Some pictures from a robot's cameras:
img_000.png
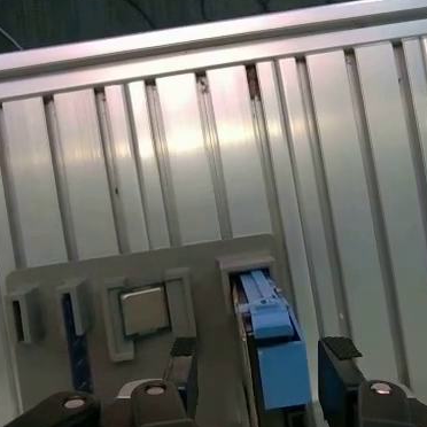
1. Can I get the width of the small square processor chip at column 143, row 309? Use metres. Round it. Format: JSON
{"value_m": 0.03}
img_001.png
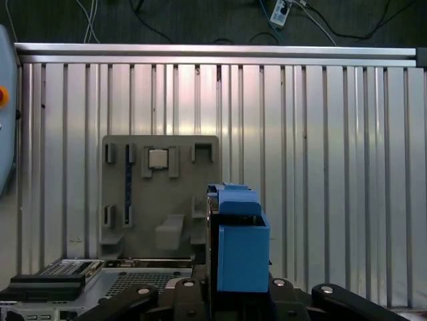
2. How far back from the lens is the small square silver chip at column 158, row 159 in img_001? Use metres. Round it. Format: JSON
{"value_m": 0.46}
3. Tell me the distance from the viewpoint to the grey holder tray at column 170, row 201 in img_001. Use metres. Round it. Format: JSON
{"value_m": 0.47}
